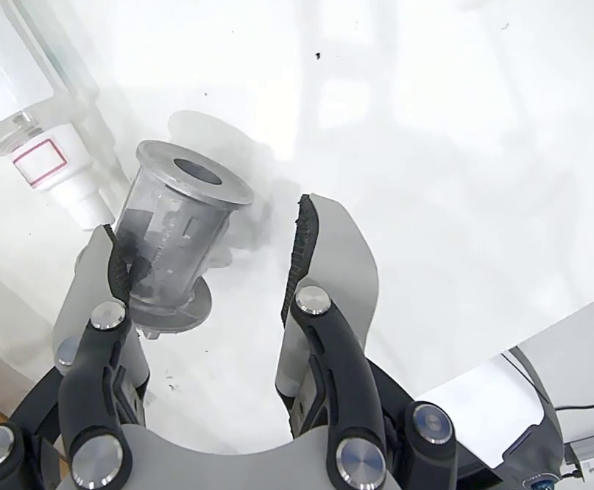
[request] pixel (383, 42) further than 58 millimetres from cam
Answer yes or no.
[reply] Yes.
[request] What's the depth of pixel (313, 16) in this frame? No need to be exact. Write numbers in words.
[reply] One hundred sixteen millimetres.
[request] Is pixel (535, 112) or the small jar @ (174, 243) the nearer one?
[reply] The small jar @ (174, 243).
[request] Give an estimate of the distance between pixel (383, 42) and the small jar @ (174, 243). No need to be exact. Write numbers in words.
[reply] Ninety-eight millimetres.
